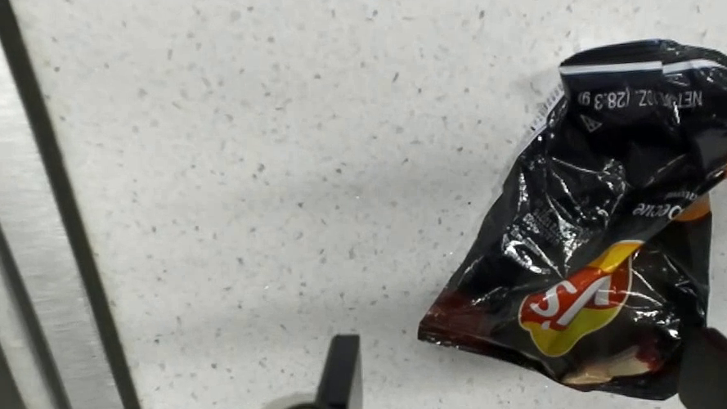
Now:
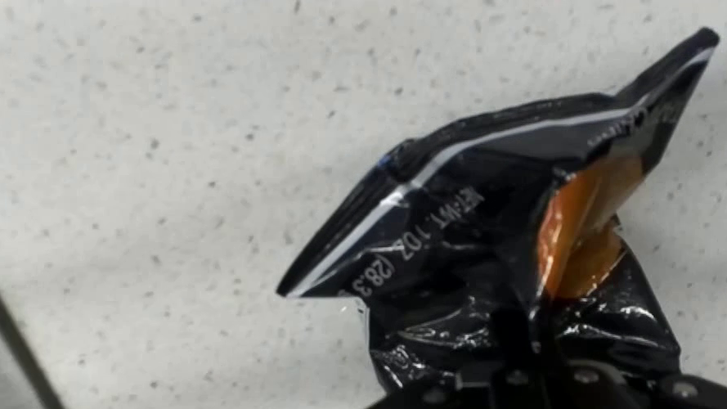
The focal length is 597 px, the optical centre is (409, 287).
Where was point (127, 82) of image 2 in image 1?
[248, 118]
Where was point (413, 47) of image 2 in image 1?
[474, 120]
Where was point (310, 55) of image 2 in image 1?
[395, 115]
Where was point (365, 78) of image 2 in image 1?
[434, 138]
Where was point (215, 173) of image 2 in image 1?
[303, 197]
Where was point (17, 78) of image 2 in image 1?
[159, 104]
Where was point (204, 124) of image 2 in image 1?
[303, 158]
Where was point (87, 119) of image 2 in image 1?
[209, 143]
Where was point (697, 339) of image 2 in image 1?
hidden
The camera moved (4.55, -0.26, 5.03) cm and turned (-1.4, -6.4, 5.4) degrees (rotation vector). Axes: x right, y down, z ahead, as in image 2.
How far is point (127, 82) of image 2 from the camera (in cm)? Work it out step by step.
In image 1: (248, 118)
Lens distortion: small
With the camera's turn undone = (248, 118) rotated by (1.4, 6.4, -5.4) degrees = (301, 119)
Shift in x = 301 - 127 = 174 px
Pixels from centre = 301 - 409 = -108 px
Depth = (focal length × move right - pixels from centre × move ahead) / shift = (597 × 4.55 - (-108) × 5.03) / 174 = (2716.35 - (-543.24)) / 174 = 3259.59 / 174 = 18.7 cm
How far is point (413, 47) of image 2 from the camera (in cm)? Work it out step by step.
In image 1: (474, 120)
Lens distortion: small
With the camera's turn undone = (474, 120) rotated by (1.4, 6.4, -5.4) degrees = (526, 92)
Shift in x = 526 - 413 = 113 px
Pixels from centre = 526 - 409 = 117 px
Depth = (focal length × move right - pixels from centre × move ahead) / shift = (597 × 4.55 - 117 × 5.03) / 113 = (2716.35 - 588.51) / 113 = 2127.84 / 113 = 18.8 cm
